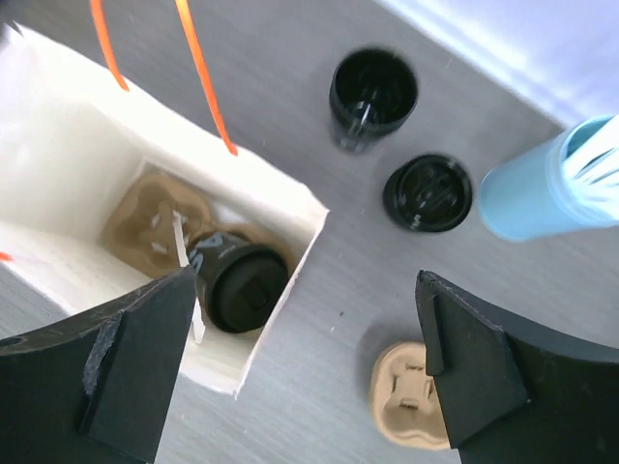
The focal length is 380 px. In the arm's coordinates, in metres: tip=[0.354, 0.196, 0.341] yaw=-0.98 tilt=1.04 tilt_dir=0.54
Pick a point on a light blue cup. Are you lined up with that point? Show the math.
Light blue cup: at (532, 188)
Where the gripper would land, going straight down: (290, 286)
Gap right in the image ≈ 0.252 m
Gap up in the image ≈ 0.102 m
Image right, in the arm's axes = (cos(yaw), sin(yaw)) = (cos(-0.98), sin(-0.98)) = (0.557, -0.830)
Image up, in the arm's axes = (-sin(yaw), cos(yaw)) = (0.830, 0.557)
Move = gap right × image right + gap up × image up = 0.252 × (0.557, -0.830) + 0.102 × (0.830, 0.557) = (0.225, -0.152) m
Target = tip + move = (0.354, 0.196) + (0.225, -0.152) = (0.579, 0.044) m
Length of the move = √(0.225² + (-0.152)²) = 0.272 m
Lined up (within 0.02 m)? 0.272 ≥ 0.02, so no
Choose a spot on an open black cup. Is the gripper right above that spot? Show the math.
Open black cup: at (372, 92)
Where the gripper would land, going straight down: (290, 286)
Gap right in the image ≈ 0.094 m
Gap up in the image ≈ 0.226 m
Image right, in the arm's axes = (cos(yaw), sin(yaw)) = (cos(-0.98), sin(-0.98)) = (0.557, -0.830)
Image up, in the arm's axes = (-sin(yaw), cos(yaw)) = (0.830, 0.557)
Move = gap right × image right + gap up × image up = 0.094 × (0.557, -0.830) + 0.226 × (0.830, 0.557) = (0.240, 0.048) m
Target = tip + move = (0.354, 0.196) + (0.240, 0.048) = (0.594, 0.244) m
Length of the move = √(0.240² + 0.048²) = 0.245 m
Lined up (within 0.02 m)? 0.245 ≥ 0.02, so no
